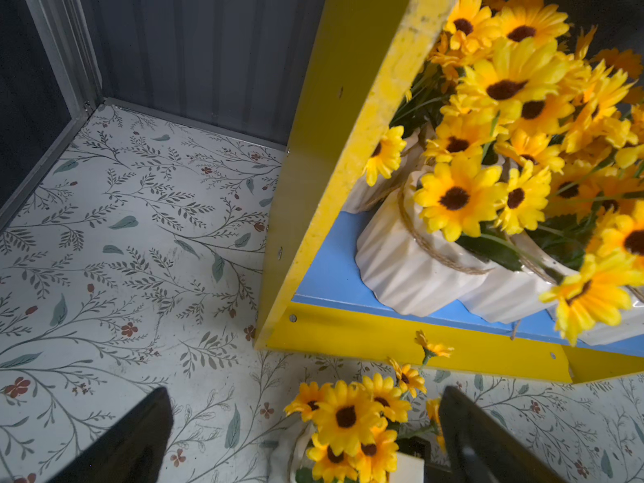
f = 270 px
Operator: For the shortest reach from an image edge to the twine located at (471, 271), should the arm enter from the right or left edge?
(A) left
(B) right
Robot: (B)
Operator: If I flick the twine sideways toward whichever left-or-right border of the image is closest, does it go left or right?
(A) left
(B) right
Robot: (B)
